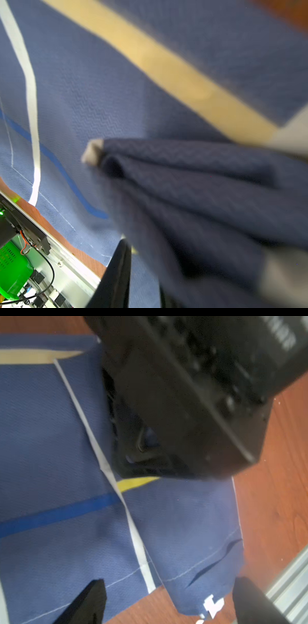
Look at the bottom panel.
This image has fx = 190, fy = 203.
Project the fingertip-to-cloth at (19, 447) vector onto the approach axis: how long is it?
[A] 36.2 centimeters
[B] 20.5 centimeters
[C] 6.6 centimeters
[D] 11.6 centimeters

[C] 6.6 centimeters

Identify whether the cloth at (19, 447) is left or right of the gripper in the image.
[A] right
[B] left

[B] left

